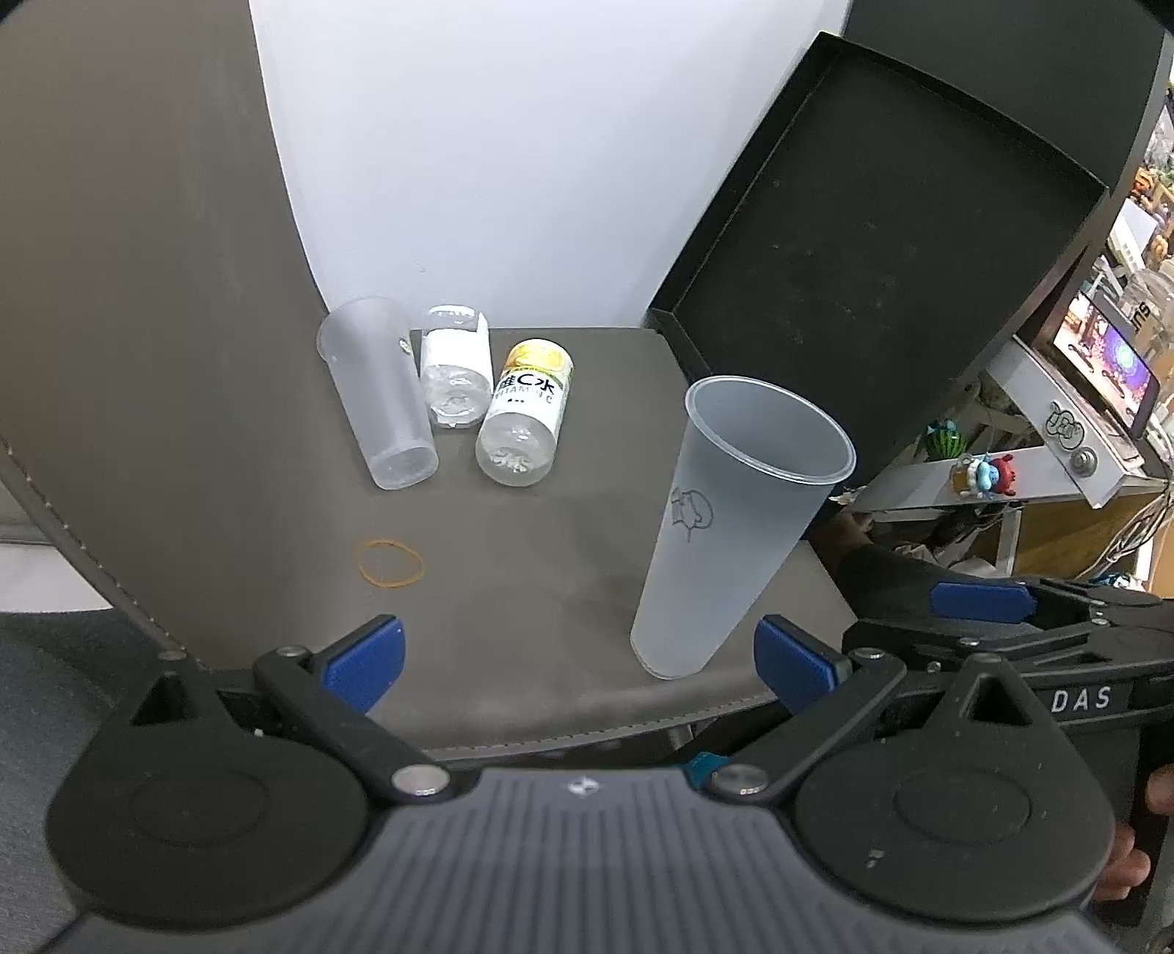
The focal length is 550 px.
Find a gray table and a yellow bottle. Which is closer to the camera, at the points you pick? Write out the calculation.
Gray table: pixel (221, 368), depth ~ 24.5 cm
Yellow bottle: pixel (525, 412), depth ~ 40.5 cm
Depths: 24.5 < 40.5
Closer to the camera: gray table
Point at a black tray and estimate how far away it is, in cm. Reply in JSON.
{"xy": [881, 257], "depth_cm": 39.9}
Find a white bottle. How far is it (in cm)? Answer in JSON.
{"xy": [456, 375], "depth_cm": 42.3}
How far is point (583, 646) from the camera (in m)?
0.363
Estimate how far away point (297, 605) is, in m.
0.297
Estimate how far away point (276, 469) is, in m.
0.305
